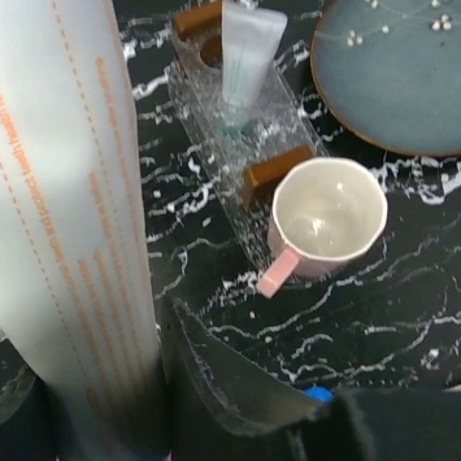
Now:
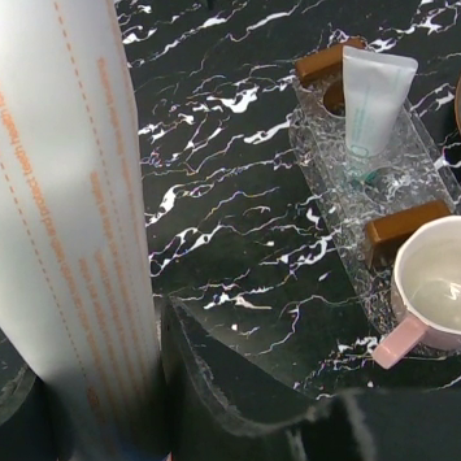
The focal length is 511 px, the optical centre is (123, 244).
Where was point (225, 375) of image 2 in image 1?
on the gripper
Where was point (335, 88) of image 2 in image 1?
[211, 43]
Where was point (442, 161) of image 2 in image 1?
[301, 112]
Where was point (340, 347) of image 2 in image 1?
[225, 284]
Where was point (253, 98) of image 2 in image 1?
[132, 52]
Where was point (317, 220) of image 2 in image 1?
[198, 169]
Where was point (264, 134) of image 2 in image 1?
[144, 88]
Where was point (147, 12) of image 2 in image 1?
out of view
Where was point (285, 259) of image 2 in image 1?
[171, 207]
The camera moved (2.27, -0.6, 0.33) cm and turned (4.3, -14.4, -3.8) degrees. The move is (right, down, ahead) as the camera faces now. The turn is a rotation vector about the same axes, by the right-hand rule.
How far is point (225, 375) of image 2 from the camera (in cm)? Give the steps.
Same point in image 1: it moves with the camera, so can't triangulate
Depth ≈ 9.7 cm
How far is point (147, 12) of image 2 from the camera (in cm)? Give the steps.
Same point in image 1: out of view, so can't triangulate
Depth ≈ 66.9 cm
